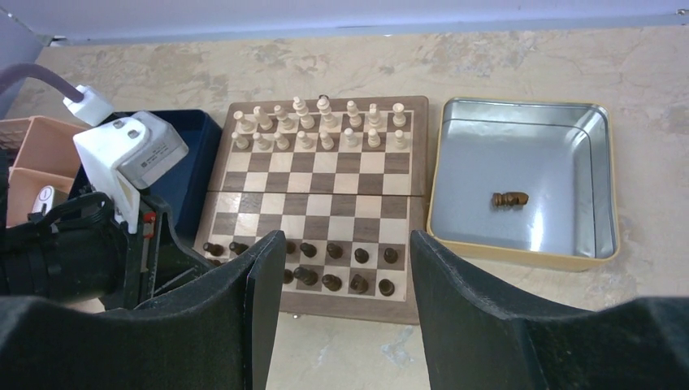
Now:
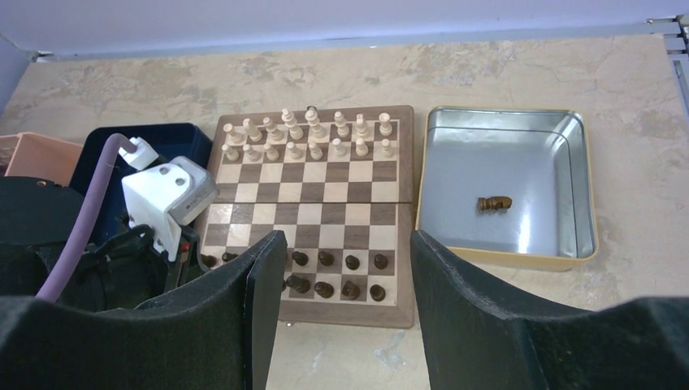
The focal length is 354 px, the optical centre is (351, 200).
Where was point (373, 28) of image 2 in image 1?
[388, 16]
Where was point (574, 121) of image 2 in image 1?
[597, 115]
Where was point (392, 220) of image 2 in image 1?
[404, 214]
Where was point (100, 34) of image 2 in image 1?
[112, 19]
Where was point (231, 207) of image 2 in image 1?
[239, 196]
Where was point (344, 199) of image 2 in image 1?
[355, 191]
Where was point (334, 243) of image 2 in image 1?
[343, 235]
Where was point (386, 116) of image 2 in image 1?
[400, 107]
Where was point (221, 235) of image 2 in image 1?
[229, 224]
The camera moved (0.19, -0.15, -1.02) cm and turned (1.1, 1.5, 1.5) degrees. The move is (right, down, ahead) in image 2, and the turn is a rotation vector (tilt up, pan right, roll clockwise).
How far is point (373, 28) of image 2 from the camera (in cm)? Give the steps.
In image 1: (388, 16)
Lens distortion: small
Corrected for the turn = (388, 16) rotated by (-1.1, -1.5, -1.5) degrees = (374, 24)
Parallax in y = 24 - 28 = -4 px, too small to triangulate
Estimated depth ≈ 57.1 cm
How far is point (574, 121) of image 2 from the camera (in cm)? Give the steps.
In image 1: (597, 115)
Lens distortion: small
Corrected for the turn = (597, 115) rotated by (-1.1, -1.5, -1.5) degrees = (580, 117)
Parallax in x = 580 - 574 = 6 px, too small to triangulate
Estimated depth ≈ 41.6 cm
